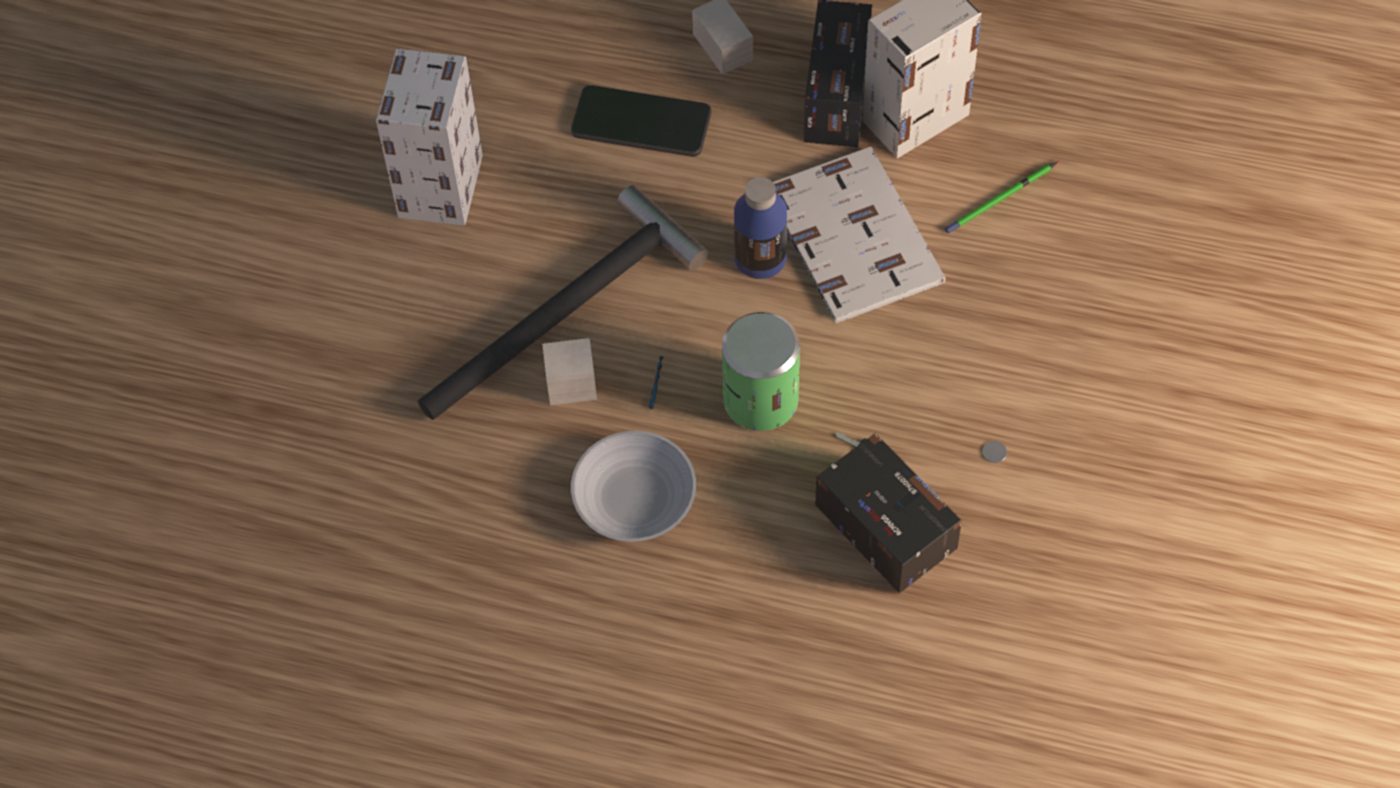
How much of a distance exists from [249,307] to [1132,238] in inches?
35.59

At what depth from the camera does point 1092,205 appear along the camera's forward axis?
8.256ft

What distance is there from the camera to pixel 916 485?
2.288 m

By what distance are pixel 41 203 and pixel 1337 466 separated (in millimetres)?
1346

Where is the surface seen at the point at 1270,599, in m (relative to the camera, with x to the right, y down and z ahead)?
(0.536, 0.193, 2.288)

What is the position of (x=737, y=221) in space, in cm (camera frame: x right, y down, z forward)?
(3.7, -17.1, 241.4)

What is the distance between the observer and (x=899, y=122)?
98.33 inches

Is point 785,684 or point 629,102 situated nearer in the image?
point 785,684

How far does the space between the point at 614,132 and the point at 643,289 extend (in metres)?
0.194

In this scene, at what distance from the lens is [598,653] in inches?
89.57

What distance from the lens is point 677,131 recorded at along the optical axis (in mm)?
2565

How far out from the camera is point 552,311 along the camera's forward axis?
2437mm

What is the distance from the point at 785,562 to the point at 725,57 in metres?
0.587

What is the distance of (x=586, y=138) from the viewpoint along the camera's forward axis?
2568 mm

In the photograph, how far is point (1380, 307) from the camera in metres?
2.447

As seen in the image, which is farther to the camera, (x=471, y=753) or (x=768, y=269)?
(x=768, y=269)
